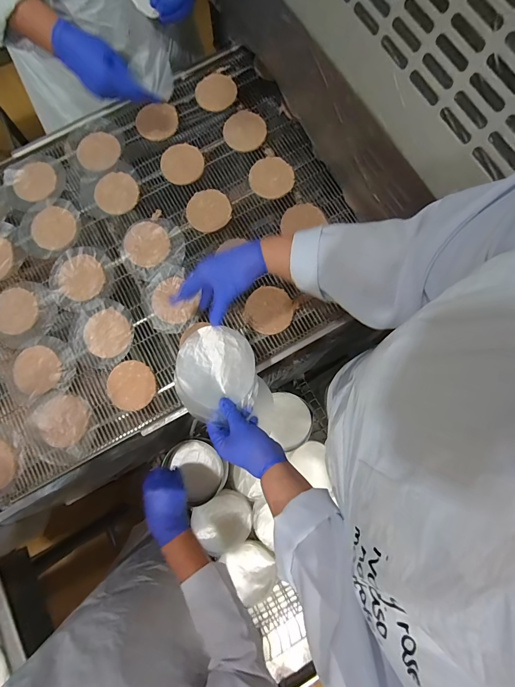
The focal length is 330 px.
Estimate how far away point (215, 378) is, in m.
0.481
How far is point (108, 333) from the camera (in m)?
0.585
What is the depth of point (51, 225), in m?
0.622
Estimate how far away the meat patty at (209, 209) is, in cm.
62.6
